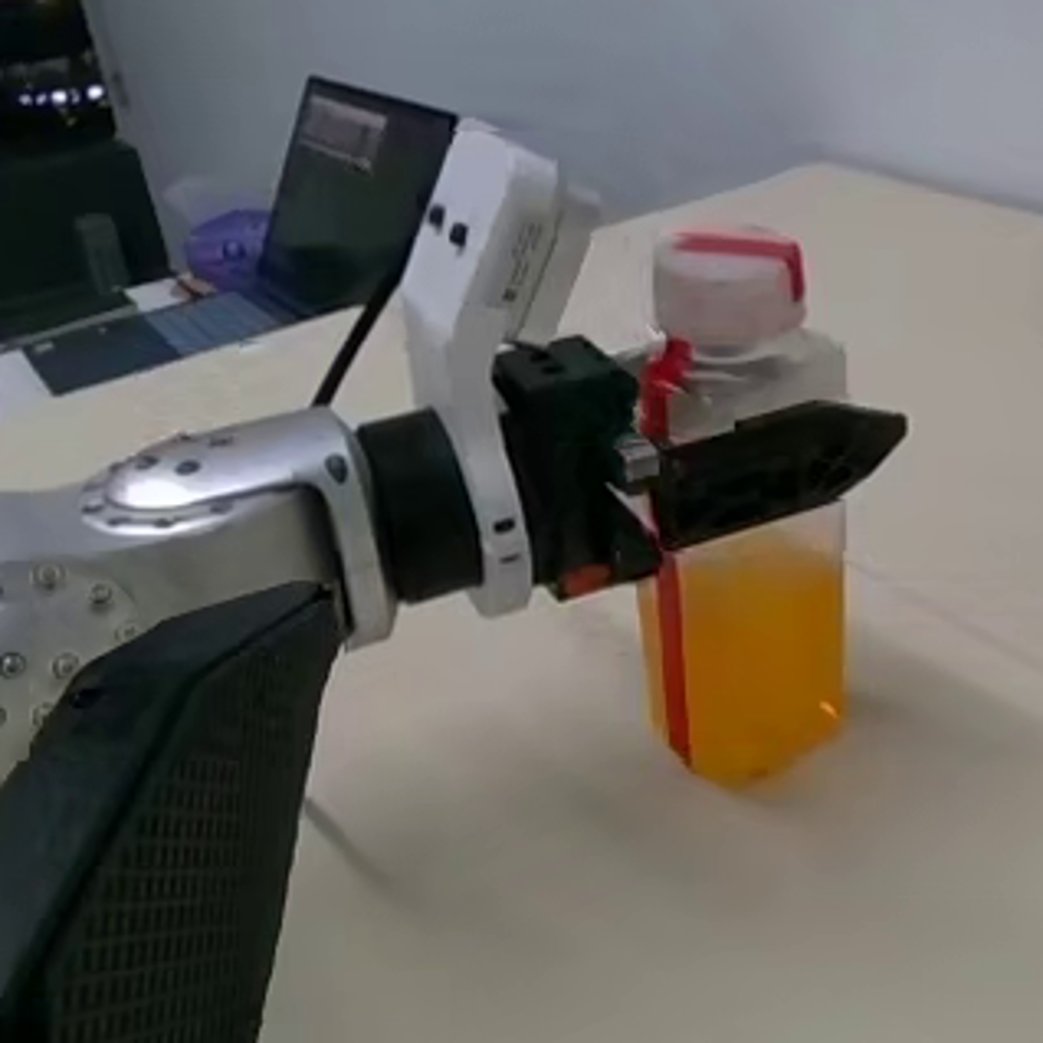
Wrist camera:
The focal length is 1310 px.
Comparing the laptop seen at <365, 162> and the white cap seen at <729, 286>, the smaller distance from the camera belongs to the white cap.
